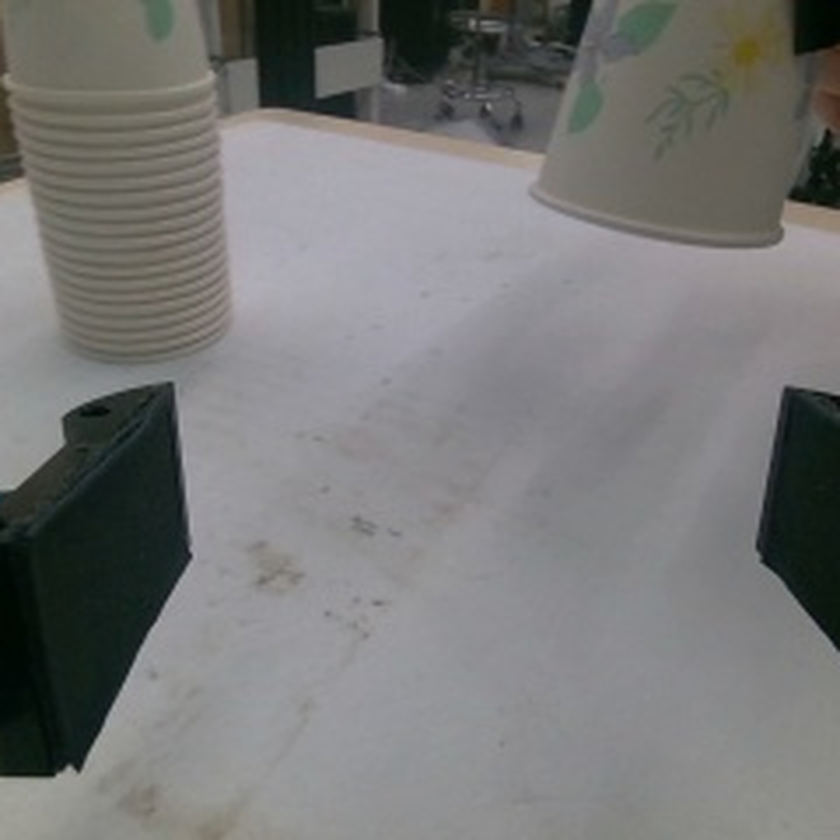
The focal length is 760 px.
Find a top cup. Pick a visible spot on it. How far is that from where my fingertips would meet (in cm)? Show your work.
Where the fingertips would meet: at (471, 469), depth ≈ 11.4 cm
Top cup: at (82, 43), depth ≈ 24.2 cm
Ahead = object depth - fingertip depth = 24.2 - 11.4 = 12.8 cm
Right of the fingertips ≈ -11.3 cm
Down from the fingertips ≈ -12.8 cm
Total distance = √(ahead² + right² + down²) = √(12.8² + (-11.3)² + (-12.8)²) = 21.3 cm
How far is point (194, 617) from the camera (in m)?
0.199
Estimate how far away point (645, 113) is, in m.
0.182
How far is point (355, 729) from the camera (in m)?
0.175
